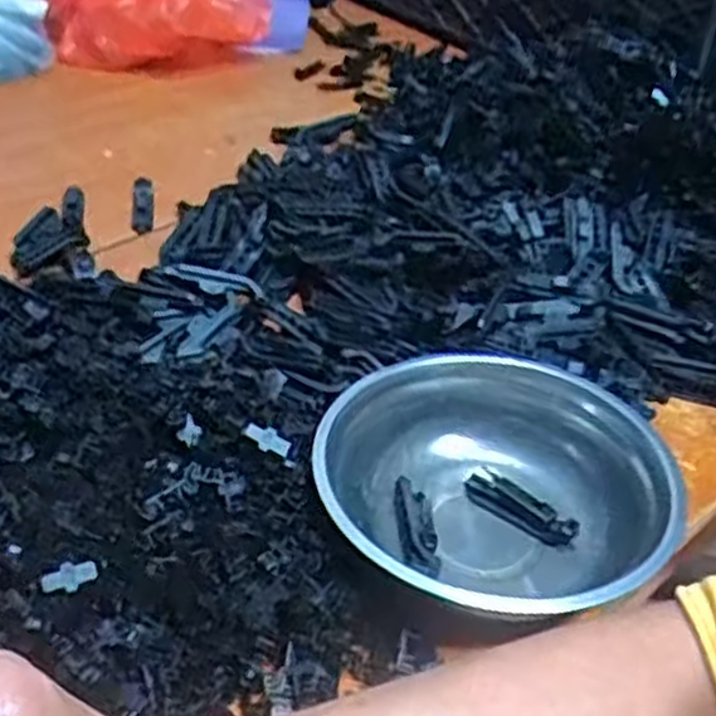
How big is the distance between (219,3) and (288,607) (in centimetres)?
90.6

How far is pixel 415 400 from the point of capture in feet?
1.955

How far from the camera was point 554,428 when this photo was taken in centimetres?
59.6

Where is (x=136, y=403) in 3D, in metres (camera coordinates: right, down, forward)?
(-0.131, 0.027, 0.546)

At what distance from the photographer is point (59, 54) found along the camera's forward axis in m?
1.145

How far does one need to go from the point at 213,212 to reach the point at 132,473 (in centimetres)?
36.5

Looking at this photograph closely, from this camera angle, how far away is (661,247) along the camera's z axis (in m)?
0.802

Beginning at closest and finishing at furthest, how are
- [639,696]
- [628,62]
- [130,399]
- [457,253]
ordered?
[639,696], [130,399], [457,253], [628,62]

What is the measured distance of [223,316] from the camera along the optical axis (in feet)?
2.313

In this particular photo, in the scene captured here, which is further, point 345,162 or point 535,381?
point 345,162

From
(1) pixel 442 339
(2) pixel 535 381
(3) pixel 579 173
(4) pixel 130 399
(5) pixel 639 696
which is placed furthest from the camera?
(3) pixel 579 173

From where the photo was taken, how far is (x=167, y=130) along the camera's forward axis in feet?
3.262

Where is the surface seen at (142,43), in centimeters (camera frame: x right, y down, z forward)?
(-25.0, -36.4, 109.4)

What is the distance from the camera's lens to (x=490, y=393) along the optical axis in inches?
23.84

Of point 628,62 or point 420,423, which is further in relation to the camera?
point 628,62

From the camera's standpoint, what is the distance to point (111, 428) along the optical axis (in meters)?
0.525

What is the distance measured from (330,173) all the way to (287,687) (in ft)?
1.881

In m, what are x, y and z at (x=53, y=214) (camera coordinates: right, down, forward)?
(-0.263, -0.124, 0.808)

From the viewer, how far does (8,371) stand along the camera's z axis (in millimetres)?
513

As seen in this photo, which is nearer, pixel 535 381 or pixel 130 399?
pixel 130 399

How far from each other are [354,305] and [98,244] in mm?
235

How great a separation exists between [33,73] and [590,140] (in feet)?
2.097
